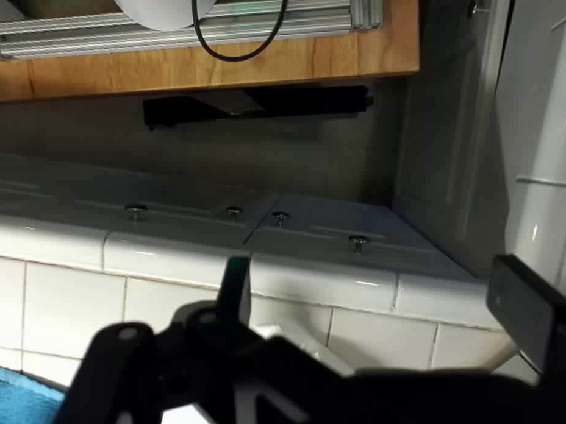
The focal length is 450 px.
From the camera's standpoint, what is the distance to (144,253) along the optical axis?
46.9cm

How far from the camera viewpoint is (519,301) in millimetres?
138

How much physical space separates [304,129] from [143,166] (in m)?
0.494

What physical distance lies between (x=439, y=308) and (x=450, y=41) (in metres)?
0.450

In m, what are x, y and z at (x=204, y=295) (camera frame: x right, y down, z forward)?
(-0.083, 0.088, 0.471)

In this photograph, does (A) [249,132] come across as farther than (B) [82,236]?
Yes

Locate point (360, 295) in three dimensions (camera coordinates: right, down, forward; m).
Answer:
(0.079, 0.085, 0.456)

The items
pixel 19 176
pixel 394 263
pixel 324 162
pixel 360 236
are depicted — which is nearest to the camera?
pixel 394 263

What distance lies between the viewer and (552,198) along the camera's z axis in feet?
1.312

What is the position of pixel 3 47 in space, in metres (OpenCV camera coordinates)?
(-0.347, -0.205, 0.563)

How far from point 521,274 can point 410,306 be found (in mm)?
328

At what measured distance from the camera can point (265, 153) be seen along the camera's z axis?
131.7 centimetres

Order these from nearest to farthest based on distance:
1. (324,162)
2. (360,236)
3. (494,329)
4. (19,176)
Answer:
(494,329), (360,236), (19,176), (324,162)

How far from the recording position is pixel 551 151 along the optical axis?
39.7cm

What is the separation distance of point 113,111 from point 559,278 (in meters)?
1.256

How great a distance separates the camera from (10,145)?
1.376m

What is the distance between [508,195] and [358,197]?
0.864 metres

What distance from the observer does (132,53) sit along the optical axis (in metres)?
0.575

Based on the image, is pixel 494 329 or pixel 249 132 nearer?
pixel 494 329

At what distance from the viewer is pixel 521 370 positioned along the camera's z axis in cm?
45.3

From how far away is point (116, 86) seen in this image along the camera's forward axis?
1.920 ft

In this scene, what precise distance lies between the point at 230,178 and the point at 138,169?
10.95 inches
